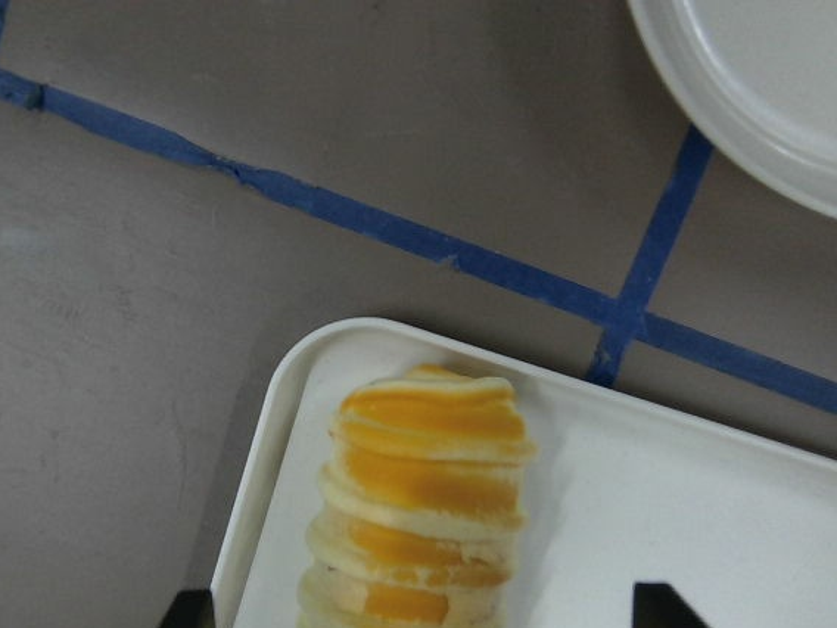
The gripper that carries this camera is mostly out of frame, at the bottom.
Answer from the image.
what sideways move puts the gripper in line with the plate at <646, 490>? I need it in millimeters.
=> Right 83 mm
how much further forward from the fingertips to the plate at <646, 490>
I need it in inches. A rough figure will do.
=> 3 in
